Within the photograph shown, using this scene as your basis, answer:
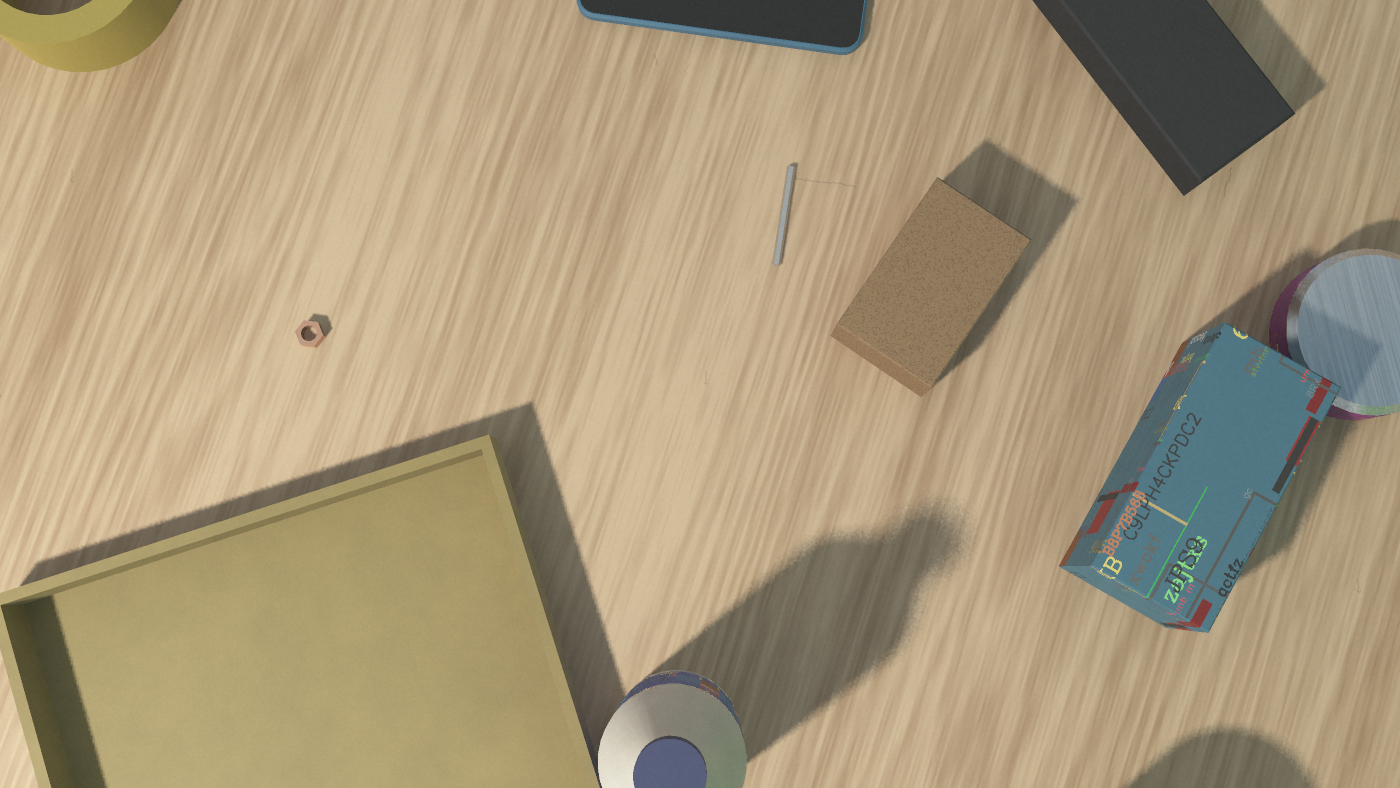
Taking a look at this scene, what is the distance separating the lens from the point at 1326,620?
848mm

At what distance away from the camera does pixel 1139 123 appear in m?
0.861

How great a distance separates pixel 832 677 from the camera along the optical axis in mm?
845

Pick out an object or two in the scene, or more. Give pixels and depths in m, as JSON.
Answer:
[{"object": "nut", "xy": [302, 330], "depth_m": 0.860}]

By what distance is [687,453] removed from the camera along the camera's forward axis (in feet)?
2.815

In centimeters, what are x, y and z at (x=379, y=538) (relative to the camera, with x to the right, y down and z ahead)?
(-16.5, 7.4, 85.1)

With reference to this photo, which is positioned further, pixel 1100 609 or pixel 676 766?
pixel 1100 609

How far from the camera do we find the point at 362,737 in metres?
0.840

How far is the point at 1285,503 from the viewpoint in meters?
0.855

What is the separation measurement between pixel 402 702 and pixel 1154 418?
0.405 meters

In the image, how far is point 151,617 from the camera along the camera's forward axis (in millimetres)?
846

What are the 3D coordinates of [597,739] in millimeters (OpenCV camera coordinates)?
(-52, 176, 842)

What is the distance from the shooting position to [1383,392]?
2.708 feet

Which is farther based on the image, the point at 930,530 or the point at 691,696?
the point at 930,530

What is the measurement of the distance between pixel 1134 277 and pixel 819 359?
171mm

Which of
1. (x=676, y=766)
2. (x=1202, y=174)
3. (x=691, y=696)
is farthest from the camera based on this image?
(x=1202, y=174)

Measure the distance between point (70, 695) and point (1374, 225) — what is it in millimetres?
718

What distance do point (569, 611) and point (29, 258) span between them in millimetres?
340
